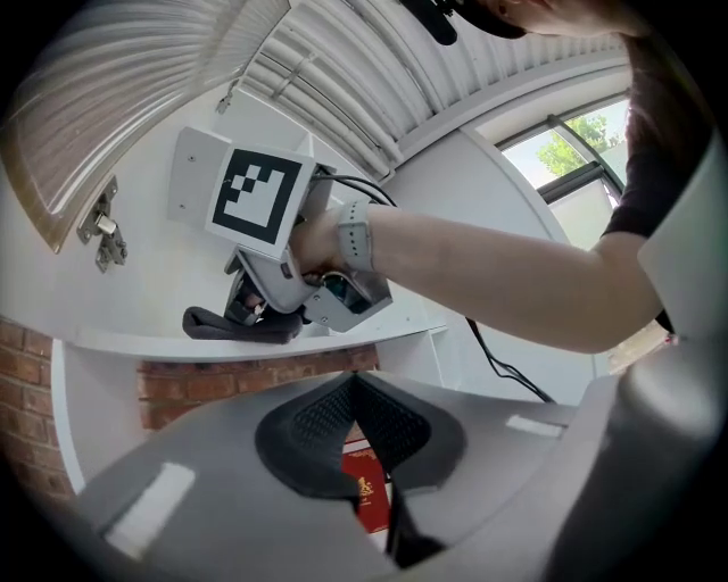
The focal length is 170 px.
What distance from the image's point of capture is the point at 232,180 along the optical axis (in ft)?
0.27

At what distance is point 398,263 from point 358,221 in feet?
0.13

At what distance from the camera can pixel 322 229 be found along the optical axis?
0.13m

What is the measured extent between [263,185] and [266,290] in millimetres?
67

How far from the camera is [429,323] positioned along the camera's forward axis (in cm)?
55.3

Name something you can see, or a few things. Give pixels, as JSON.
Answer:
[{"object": "red booklet", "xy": [367, 491]}, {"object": "white shelf", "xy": [137, 338]}, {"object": "brick wall", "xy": [192, 382]}]

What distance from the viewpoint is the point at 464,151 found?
1.08 meters

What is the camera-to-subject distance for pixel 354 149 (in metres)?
1.05

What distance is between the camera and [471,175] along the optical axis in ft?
3.43

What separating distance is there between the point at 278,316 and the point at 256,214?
0.09 metres

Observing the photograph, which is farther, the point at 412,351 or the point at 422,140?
the point at 422,140

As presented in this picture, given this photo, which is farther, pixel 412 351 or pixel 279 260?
pixel 412 351

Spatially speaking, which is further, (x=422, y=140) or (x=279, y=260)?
(x=422, y=140)

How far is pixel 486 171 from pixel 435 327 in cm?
128.3

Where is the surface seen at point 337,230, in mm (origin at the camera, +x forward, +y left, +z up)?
(122, 18, 43)

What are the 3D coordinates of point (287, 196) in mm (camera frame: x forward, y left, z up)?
(87, 43, 53)

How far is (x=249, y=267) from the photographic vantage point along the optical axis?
0.10 m

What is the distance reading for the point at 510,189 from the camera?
2.817 feet
